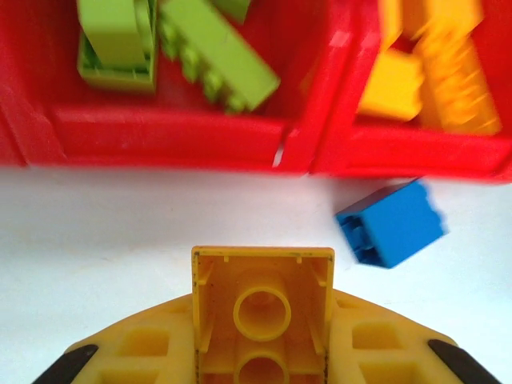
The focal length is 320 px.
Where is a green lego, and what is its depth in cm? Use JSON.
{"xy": [216, 56], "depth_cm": 14.5}
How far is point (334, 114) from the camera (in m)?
0.127
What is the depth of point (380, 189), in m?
0.189
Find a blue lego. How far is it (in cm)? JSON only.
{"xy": [394, 223], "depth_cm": 15.5}
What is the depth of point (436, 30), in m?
0.176
